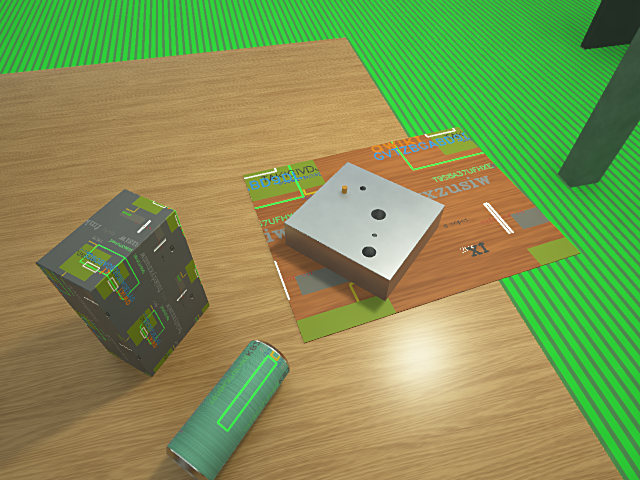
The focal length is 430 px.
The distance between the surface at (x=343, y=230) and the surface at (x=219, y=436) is 11.0 in.
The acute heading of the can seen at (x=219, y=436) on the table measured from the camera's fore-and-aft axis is 32 degrees.
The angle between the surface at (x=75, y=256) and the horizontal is 0 degrees.
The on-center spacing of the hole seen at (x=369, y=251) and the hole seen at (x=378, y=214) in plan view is 2.6 in.
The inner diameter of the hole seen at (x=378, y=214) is 0.8 in.
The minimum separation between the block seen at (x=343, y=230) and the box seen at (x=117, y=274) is 5.2 in.
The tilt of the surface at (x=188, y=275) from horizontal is 90 degrees.
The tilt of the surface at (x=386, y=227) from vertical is 90 degrees.
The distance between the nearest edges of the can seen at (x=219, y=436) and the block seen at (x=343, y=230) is 5.7 in.
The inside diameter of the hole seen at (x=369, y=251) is 0.7 in.
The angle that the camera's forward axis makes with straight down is 41 degrees.
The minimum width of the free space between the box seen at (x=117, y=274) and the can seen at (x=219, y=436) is 3.1 in.
